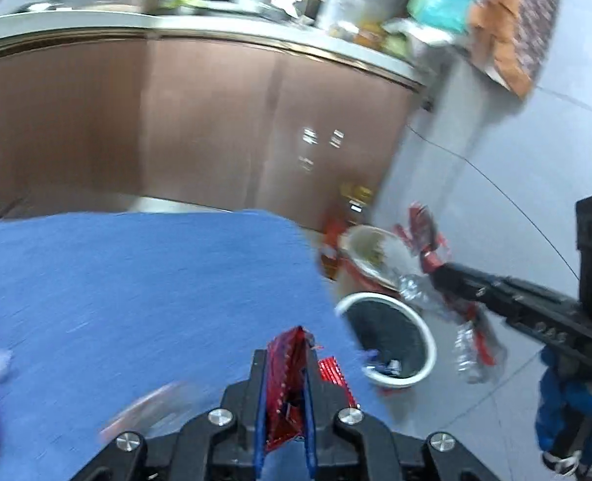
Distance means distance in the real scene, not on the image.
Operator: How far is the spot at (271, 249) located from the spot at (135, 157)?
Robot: 85.2 centimetres.
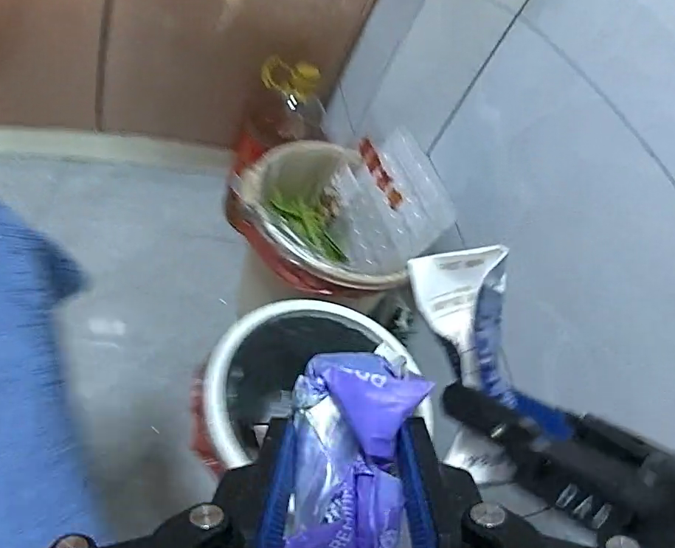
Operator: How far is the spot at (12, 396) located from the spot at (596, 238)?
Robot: 50.8 centimetres.
